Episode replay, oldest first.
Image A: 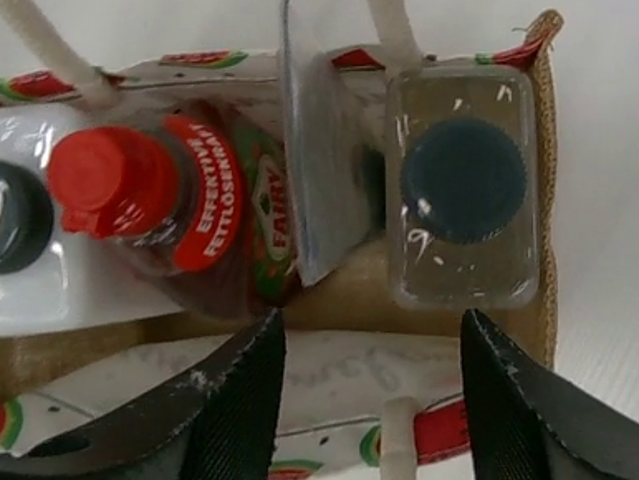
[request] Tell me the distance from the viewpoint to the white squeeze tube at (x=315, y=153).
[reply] 18.1 centimetres
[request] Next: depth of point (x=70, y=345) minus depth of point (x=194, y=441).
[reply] 19.2 centimetres
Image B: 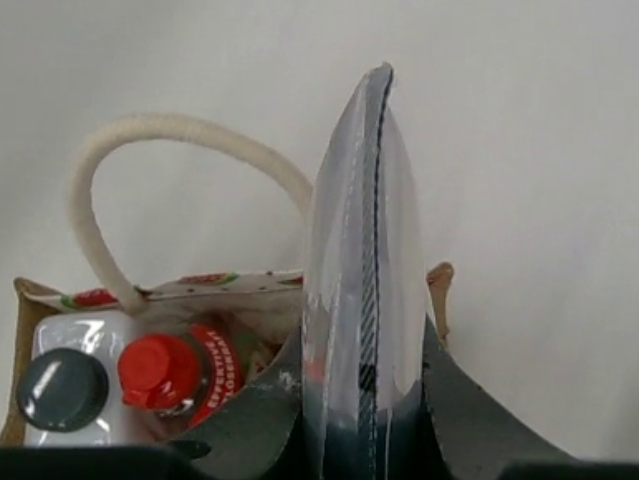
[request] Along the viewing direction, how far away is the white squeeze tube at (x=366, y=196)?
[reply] 9.3 centimetres
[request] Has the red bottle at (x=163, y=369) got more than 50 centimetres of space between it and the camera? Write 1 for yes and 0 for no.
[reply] 0
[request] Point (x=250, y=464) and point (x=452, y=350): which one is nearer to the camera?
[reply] point (x=250, y=464)
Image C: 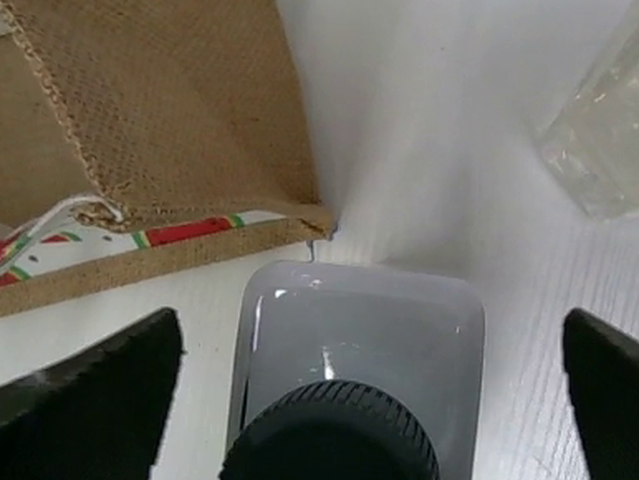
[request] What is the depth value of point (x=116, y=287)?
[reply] 30.0 centimetres
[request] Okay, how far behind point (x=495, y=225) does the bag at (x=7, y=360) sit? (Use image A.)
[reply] 7.4 centimetres
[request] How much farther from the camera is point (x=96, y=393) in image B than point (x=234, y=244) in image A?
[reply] 6.8 centimetres
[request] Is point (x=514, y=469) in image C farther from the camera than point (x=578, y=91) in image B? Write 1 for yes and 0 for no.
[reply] 0
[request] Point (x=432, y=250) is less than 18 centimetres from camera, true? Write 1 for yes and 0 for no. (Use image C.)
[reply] 0
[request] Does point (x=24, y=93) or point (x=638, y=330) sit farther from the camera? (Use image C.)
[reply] point (x=24, y=93)
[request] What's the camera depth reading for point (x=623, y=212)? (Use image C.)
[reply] 22.1 centimetres
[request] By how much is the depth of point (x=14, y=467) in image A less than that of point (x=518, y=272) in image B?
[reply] 38.1 centimetres
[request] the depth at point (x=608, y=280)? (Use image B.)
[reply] 43.7 centimetres
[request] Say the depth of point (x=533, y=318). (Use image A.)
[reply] 20.7 centimetres
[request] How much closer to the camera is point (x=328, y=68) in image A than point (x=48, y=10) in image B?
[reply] 38.5 centimetres
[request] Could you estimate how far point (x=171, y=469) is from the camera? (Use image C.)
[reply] 29.3 centimetres
